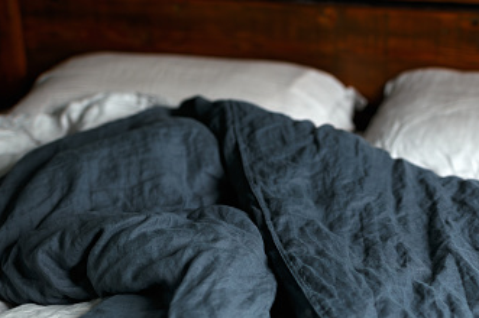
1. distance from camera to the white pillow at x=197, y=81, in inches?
86.6 in
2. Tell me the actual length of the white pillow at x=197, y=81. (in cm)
64.0 cm
